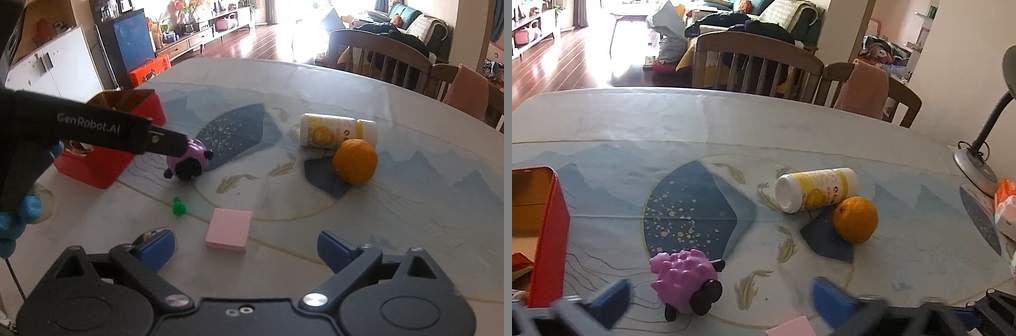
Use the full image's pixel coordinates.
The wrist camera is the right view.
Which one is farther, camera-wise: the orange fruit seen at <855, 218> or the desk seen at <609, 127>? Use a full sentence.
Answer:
Given the orange fruit seen at <855, 218> and the desk seen at <609, 127>, the farther one from the lens is the desk.
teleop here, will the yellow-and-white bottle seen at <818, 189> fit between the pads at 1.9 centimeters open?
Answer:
no
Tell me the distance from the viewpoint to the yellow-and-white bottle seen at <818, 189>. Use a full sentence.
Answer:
The yellow-and-white bottle seen at <818, 189> is at a depth of 31.4 centimeters.
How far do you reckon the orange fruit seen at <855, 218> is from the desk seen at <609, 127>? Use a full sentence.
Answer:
The segment joining the orange fruit seen at <855, 218> and the desk seen at <609, 127> has a length of 36.0 centimeters.
